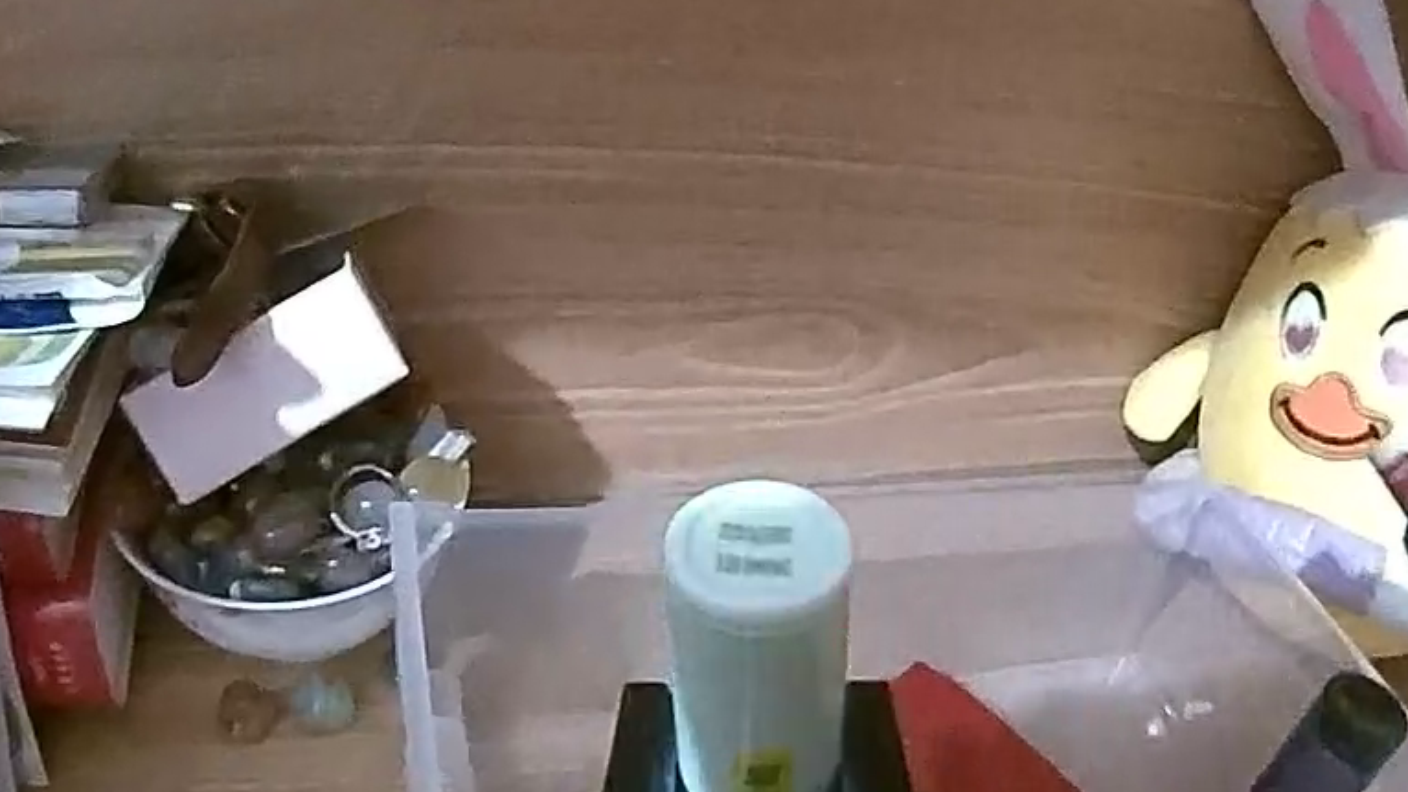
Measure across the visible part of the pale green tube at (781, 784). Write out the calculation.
Real size ~ 1.4 cm
Edges: (682, 784), (835, 784)
Size in the image = 835 - 682 = 153 px
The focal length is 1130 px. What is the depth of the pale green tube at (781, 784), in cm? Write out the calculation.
Distance from the camera = focal length * real size / size in the image = 1130 * 1.4 / 153 = 10.3 cm
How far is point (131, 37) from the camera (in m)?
0.273
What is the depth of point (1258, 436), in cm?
38.4
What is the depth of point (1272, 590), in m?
0.325
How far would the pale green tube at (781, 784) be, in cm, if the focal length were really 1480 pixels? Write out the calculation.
Distance from the camera = focal length * real size / size in the image = 1480 * 1.4 / 153 = 13.5 cm
